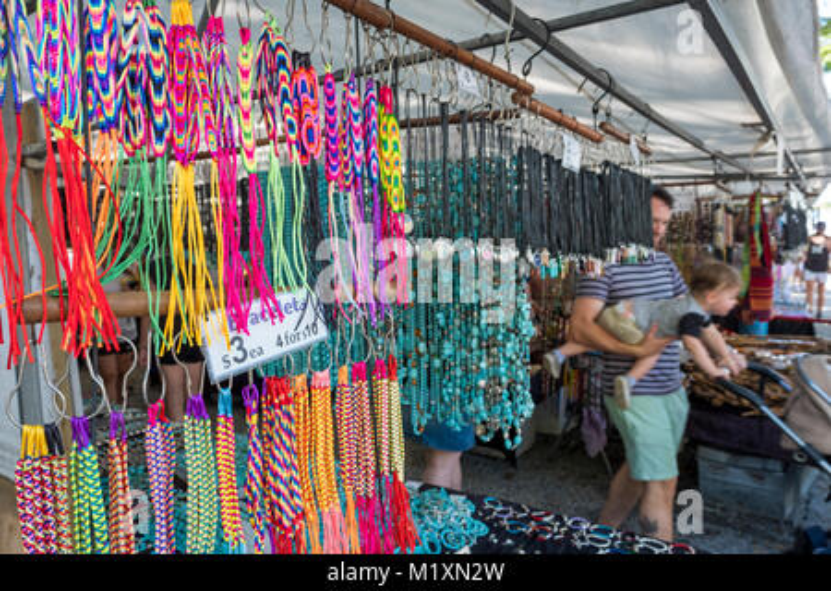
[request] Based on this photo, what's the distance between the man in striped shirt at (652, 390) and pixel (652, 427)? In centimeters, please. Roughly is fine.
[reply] Approximately 18 cm.
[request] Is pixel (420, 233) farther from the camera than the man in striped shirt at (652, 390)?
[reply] No.
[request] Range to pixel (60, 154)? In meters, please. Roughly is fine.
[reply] Approximately 1.08 m.
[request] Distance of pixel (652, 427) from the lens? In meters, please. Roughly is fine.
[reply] Approximately 3.17 m.
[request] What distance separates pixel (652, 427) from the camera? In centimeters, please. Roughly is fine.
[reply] Approximately 317 cm.
